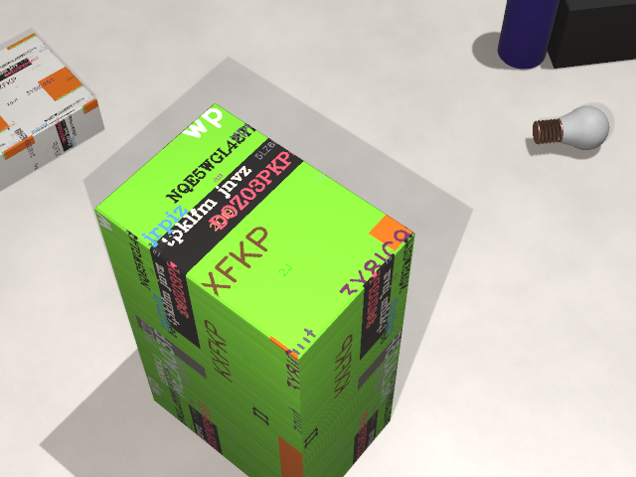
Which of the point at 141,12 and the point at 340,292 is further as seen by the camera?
the point at 141,12

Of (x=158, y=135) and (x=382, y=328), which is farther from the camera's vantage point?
(x=158, y=135)

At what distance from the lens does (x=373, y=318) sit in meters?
0.394

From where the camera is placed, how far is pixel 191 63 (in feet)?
2.127

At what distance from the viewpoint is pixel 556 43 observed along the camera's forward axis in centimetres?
63.2

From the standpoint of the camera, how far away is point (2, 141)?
1.900 ft

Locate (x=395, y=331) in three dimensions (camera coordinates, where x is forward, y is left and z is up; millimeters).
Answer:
(430, -32, -38)

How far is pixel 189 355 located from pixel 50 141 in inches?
8.56

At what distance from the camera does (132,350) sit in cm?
53.8

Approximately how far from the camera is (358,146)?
0.611 m

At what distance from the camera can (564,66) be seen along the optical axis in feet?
2.109

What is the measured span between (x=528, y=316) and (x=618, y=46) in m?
0.193

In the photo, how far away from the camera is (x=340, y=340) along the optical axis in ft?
1.234

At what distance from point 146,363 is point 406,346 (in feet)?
0.448

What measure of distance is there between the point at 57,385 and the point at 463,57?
1.030ft

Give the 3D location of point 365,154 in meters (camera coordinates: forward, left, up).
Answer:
(0.608, -0.027, 0.049)

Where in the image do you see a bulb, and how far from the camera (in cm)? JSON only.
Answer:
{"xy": [574, 128], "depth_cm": 59.2}

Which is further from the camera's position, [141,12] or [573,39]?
[141,12]
